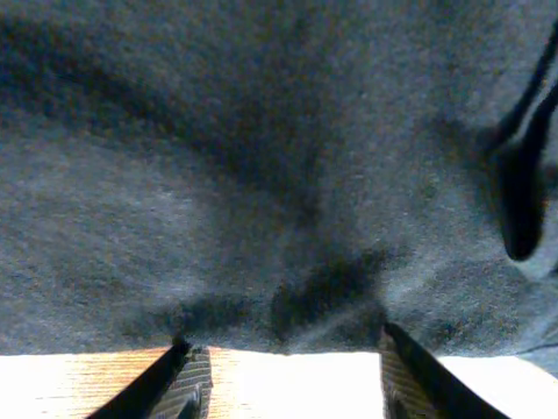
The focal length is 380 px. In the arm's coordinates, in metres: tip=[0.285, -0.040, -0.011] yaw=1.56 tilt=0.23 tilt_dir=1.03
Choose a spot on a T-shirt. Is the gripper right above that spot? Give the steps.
T-shirt: pixel (255, 175)
Going straight down, the gripper lands at: (290, 333)
Error right in the image ≈ -0.006 m
Error up in the image ≈ 0.045 m
Image right, in the arm's axes = (cos(yaw), sin(yaw)) = (cos(1.56), sin(1.56)) = (0.011, 1.000)
Image up, in the arm's axes = (-sin(yaw), cos(yaw)) = (-1.000, 0.011)
Move = error right × image right + error up × image up = -0.006 × (0.011, 1.000) + 0.045 × (-1.000, 0.011) = (-0.045, -0.006) m
Target = tip + move = (0.285, -0.040) + (-0.045, -0.006) = (0.240, -0.046) m
Distance to move = √((-0.045)² + (-0.006)²) = 0.045 m
Lined up (within 0.02 m)? 0.045 ≥ 0.02, so no
